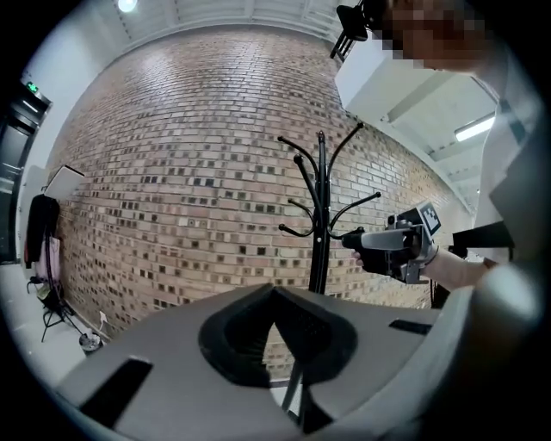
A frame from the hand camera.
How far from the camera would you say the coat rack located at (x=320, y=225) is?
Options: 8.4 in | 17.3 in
17.3 in
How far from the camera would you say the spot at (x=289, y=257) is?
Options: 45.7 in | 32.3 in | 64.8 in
32.3 in
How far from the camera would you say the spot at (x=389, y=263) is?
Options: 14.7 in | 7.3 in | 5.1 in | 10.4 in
7.3 in
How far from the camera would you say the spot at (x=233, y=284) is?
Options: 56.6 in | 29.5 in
29.5 in
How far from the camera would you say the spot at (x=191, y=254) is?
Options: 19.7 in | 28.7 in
28.7 in
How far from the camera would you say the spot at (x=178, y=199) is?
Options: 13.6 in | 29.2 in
29.2 in
